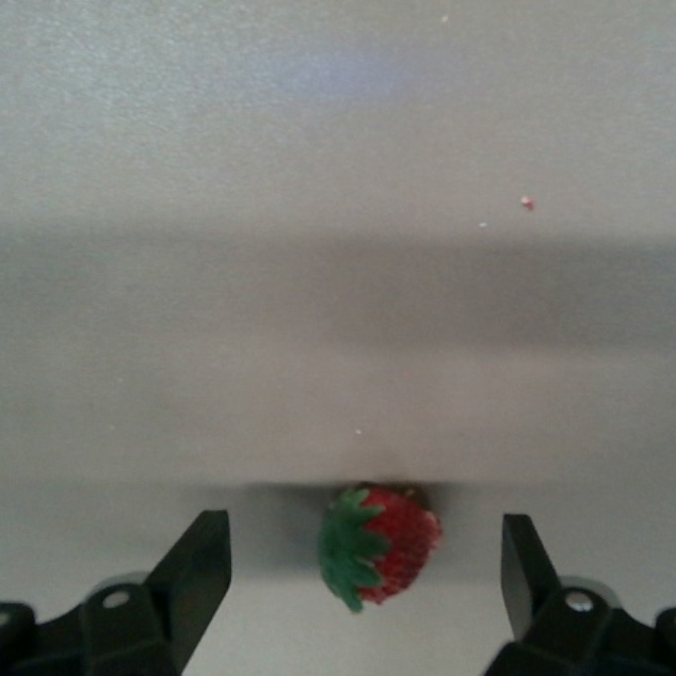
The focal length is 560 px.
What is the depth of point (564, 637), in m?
0.099
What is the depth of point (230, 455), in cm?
16.8
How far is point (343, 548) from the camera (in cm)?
15.6
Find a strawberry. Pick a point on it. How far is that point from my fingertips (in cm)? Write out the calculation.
Where the fingertips would meet: at (370, 534), depth: about 16.4 cm
Strawberry: at (380, 538), depth: about 15.4 cm
Ahead = object depth - fingertip depth = 15.4 - 16.4 = -1.0 cm
Right of the fingertips: about 0.3 cm
Down from the fingertips: about -0.2 cm
Total distance = sqrt(ahead^2 + right^2 + down^2) = sqrt((-1.0)^2 + 0.3^2 + (-0.2)^2) = 1.1 cm
